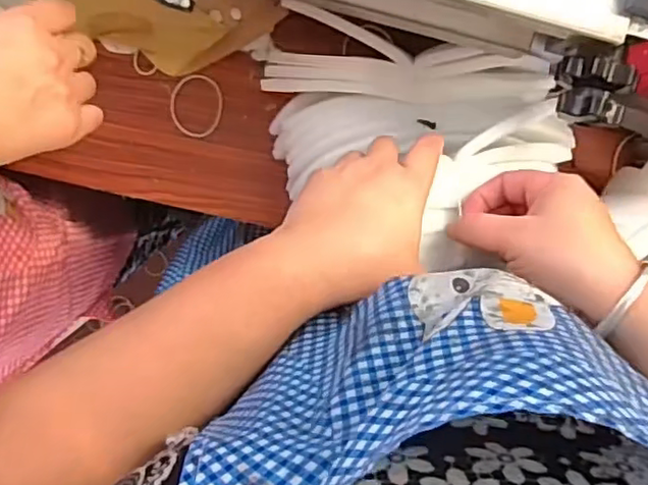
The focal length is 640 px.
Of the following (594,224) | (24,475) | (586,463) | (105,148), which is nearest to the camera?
(586,463)

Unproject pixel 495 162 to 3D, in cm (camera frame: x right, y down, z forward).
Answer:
(11.4, -5.3, 42.5)

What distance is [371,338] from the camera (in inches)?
10.79

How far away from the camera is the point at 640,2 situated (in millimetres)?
338

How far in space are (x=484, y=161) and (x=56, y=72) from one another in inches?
10.52

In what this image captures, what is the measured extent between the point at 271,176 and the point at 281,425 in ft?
1.055

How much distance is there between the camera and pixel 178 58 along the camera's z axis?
521 mm

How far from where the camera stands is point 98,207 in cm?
65.8

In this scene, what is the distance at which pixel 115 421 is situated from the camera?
29.3cm

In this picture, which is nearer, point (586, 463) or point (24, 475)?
point (586, 463)

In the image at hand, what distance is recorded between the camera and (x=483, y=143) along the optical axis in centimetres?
42.0

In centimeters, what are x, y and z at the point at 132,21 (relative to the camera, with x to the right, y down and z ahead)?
(-15.5, -17.8, 51.9)

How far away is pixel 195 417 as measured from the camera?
0.310m

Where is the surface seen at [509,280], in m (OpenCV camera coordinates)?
(0.082, 0.017, 0.283)

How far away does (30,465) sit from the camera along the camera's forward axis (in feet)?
0.924

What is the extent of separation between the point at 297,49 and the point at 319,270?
0.271 meters

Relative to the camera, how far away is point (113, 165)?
1.720 feet

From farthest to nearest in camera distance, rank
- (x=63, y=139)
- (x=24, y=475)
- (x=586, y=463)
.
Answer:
1. (x=63, y=139)
2. (x=24, y=475)
3. (x=586, y=463)

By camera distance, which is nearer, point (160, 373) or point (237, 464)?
point (237, 464)

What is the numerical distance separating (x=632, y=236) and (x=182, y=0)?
358mm

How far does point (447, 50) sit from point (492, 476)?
12.77 inches

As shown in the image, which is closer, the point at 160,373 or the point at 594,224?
the point at 160,373

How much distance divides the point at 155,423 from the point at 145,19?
13.76 inches
